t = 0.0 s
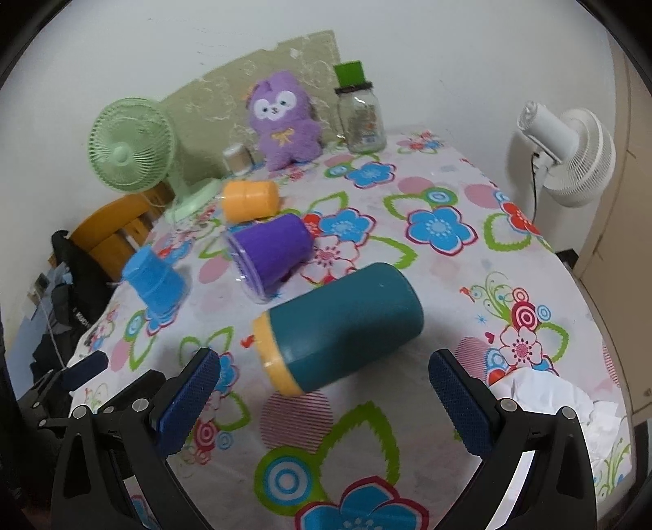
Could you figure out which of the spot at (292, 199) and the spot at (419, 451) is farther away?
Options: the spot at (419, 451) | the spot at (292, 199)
the spot at (292, 199)
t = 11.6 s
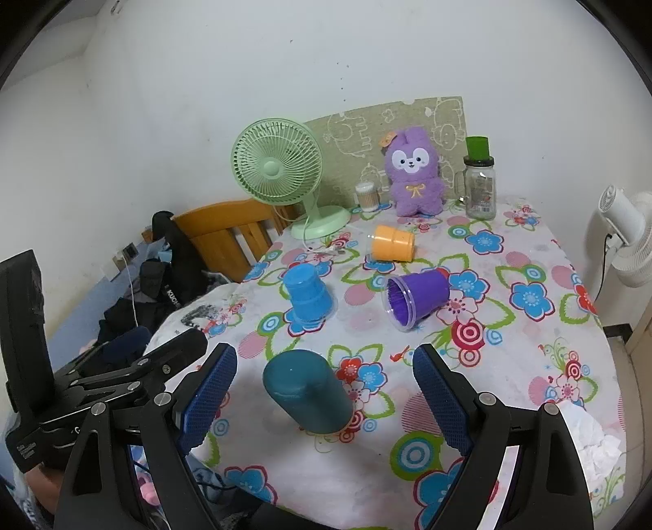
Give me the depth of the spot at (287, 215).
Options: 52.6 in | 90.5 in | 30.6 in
30.6 in
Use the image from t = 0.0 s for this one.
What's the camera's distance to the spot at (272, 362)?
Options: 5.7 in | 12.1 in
5.7 in
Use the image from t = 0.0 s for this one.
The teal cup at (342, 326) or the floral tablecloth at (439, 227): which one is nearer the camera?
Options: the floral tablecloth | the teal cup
the teal cup
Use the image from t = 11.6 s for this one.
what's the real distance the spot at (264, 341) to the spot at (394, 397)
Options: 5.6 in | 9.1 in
9.1 in
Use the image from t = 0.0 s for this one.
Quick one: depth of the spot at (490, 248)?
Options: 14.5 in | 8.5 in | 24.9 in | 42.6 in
8.5 in
